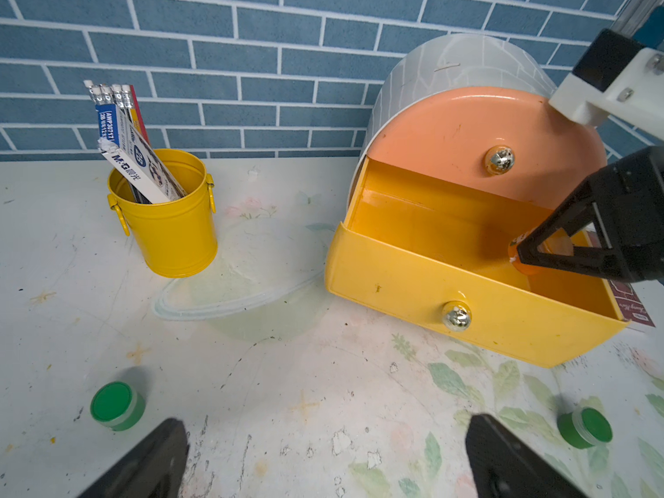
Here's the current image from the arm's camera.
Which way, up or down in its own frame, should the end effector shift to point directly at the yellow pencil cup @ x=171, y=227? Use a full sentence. In the gripper's own frame, pointing straight at the yellow pencil cup @ x=171, y=227 requires the gripper to move down.
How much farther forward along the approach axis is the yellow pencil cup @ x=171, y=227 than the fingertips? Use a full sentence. Along the gripper's pointing direction, the yellow pencil cup @ x=171, y=227 lies ahead of the fingertips by 23.7 centimetres.
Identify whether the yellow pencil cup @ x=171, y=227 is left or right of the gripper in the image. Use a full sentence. The lateral correction needed for the yellow pencil cup @ x=171, y=227 is to the left.
